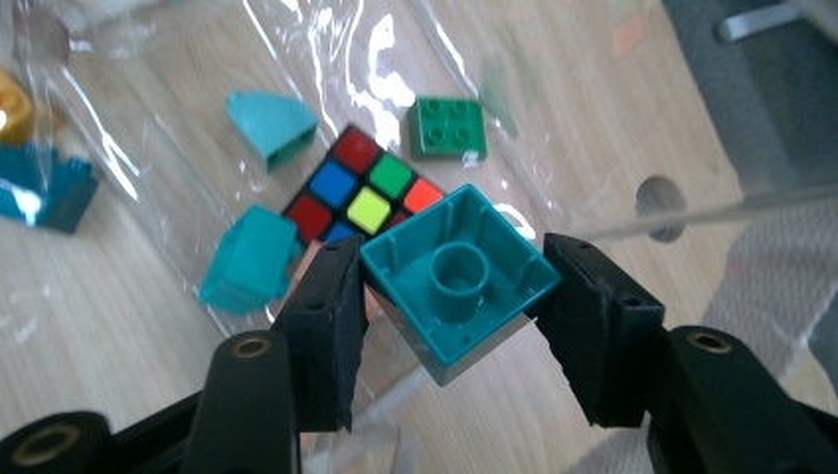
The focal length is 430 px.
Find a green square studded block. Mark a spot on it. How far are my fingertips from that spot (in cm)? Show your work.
Where the fingertips would meet: pixel (452, 262), depth ≈ 11.2 cm
Green square studded block: pixel (445, 125), depth ≈ 24.1 cm
Forward = object depth - fingertip depth = 24.1 - 11.2 = 12.9 cm
Right of the fingertips ≈ 0.6 cm
Down from the fingertips ≈ -6.9 cm
Distance = √(forward² + right² + down²) = √(12.9² + 0.6² + (-6.9)²) = 14.6 cm
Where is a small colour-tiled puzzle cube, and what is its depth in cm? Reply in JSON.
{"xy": [362, 194], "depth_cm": 18.2}
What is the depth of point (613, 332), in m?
0.07
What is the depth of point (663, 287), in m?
0.30
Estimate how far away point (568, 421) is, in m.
0.27
